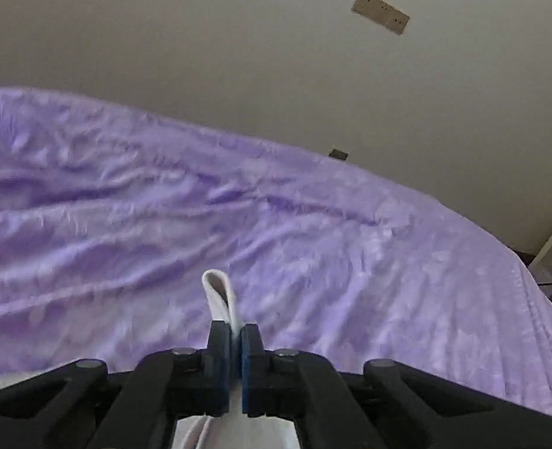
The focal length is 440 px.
Prompt: Distance between the purple bedspread at (120, 218) and pixel (441, 20) please
Reply in plain English.
Response: Somewhere around 1.612 meters.

Prompt: Please estimate how far pixel (267, 299) lies from pixel (293, 9). Reply in plain English.
Response: About 1.251 meters apart.

Prompt: Is it the case that the purple bedspread at (120, 218) is closer to the camera than pixel (293, 9)? (Y/N)
Response: Y

Prompt: dist pixel (230, 110) to pixel (301, 325)? Reply in plain English.
Response: Estimated: 1.232 meters.

Prompt: Pixel (218, 144) from pixel (160, 271), distance? Reply in plain English.
Response: Roughly 0.409 meters.

Prompt: How far does the camera sit from pixel (267, 299)? Reply in plain English.
Response: Somewhere near 0.623 meters.

